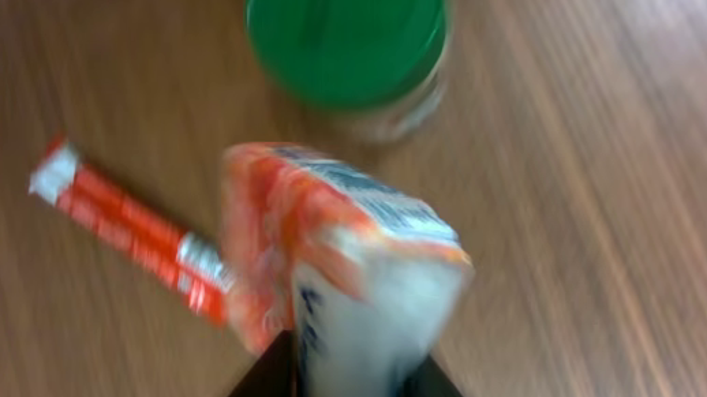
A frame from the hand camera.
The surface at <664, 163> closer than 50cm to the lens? yes
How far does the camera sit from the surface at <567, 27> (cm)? roughly 20.4cm
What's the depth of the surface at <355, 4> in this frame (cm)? roughly 13.8cm
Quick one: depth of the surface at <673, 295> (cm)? roughly 19.3cm
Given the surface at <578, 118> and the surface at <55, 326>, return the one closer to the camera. the surface at <578, 118>
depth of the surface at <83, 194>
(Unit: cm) roughly 25.9cm
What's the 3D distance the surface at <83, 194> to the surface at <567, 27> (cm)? roughly 27.6cm
